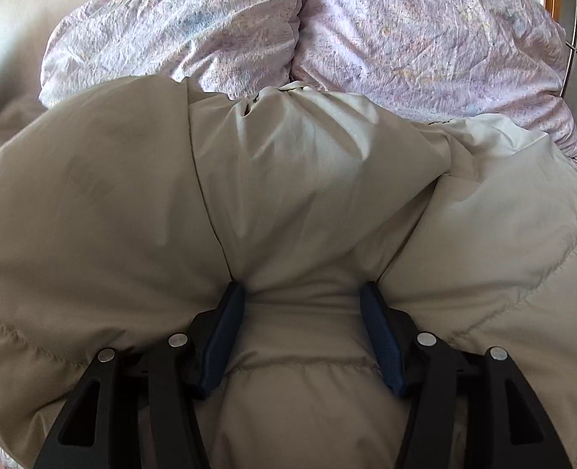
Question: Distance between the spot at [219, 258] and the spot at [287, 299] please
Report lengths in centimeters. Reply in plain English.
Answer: The distance from the spot at [219, 258] to the spot at [287, 299] is 3.6 cm.

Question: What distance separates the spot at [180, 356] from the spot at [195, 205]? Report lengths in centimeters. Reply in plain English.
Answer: The spot at [180, 356] and the spot at [195, 205] are 5.9 cm apart.

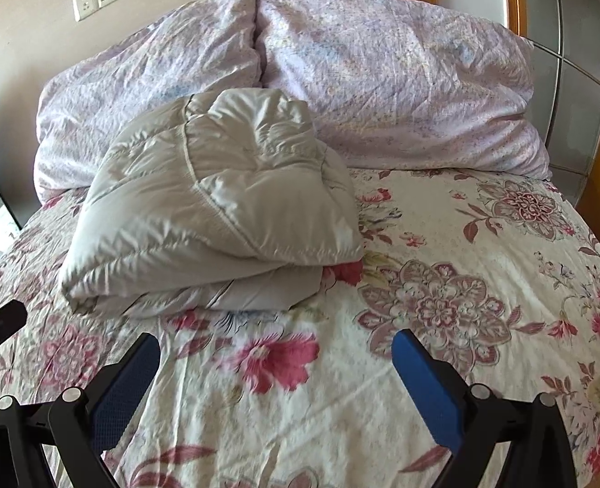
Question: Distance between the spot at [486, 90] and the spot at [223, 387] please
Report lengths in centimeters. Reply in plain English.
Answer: The distance from the spot at [486, 90] to the spot at [223, 387] is 56.4 cm.

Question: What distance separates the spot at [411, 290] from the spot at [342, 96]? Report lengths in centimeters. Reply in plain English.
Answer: The spot at [411, 290] and the spot at [342, 96] are 33.6 cm apart.

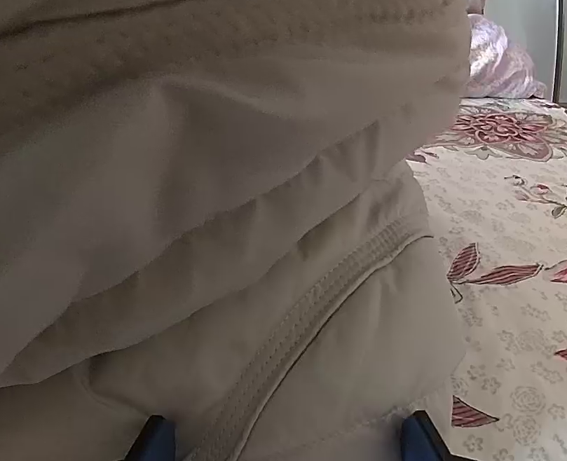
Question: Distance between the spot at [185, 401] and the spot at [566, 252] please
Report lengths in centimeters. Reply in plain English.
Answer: The distance from the spot at [185, 401] to the spot at [566, 252] is 22.0 cm.

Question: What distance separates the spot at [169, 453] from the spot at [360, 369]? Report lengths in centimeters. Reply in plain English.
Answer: The spot at [169, 453] and the spot at [360, 369] are 5.3 cm apart.

